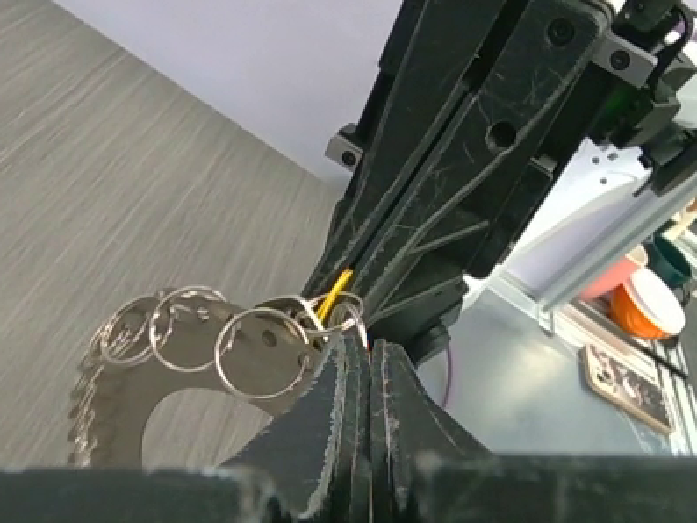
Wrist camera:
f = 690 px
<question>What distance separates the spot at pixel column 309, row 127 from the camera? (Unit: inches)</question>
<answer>~32.0 in.</answer>
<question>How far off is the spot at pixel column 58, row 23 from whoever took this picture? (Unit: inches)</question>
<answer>~28.3 in.</answer>
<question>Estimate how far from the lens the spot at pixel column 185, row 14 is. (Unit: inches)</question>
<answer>~30.0 in.</answer>
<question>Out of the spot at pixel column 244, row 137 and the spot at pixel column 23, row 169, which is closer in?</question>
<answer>The spot at pixel column 23, row 169.</answer>
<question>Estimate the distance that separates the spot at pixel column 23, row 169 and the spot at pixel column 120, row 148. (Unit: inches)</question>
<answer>~3.9 in.</answer>
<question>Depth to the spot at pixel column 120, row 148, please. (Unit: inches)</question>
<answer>~25.5 in.</answer>
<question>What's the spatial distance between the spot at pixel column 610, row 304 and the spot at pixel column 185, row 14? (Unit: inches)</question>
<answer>~27.3 in.</answer>
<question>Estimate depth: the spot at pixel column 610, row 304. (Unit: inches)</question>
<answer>~39.2 in.</answer>
